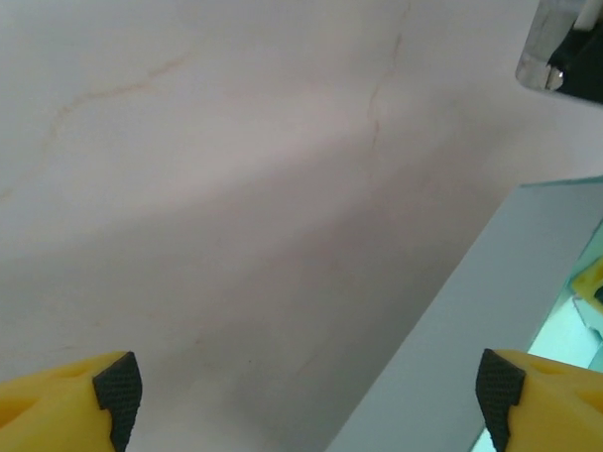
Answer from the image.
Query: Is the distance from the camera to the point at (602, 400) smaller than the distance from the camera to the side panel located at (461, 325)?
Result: Yes.
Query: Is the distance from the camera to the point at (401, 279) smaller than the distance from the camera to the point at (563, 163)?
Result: Yes.
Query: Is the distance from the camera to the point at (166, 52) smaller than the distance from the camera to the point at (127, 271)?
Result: No.
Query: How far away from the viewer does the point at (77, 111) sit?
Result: ~18.8 centimetres.
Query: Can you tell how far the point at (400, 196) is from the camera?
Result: ~20.4 centimetres.
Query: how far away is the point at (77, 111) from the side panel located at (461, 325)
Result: ~19.3 centimetres.
